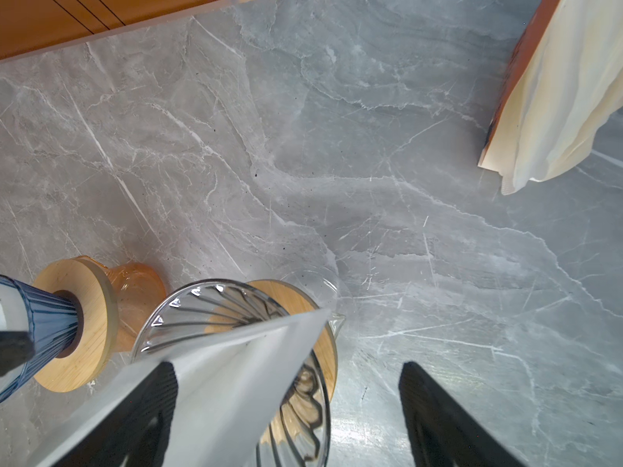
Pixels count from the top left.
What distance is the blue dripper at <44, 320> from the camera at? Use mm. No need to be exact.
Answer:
201 millimetres.
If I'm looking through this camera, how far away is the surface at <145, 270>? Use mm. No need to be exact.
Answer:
334 millimetres.
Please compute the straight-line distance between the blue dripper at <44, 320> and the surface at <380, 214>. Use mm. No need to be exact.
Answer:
319 millimetres.
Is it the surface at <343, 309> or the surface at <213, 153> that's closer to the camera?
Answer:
The surface at <343, 309>.
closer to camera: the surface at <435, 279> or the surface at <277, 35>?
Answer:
The surface at <435, 279>.
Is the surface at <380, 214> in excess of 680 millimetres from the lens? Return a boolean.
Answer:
False
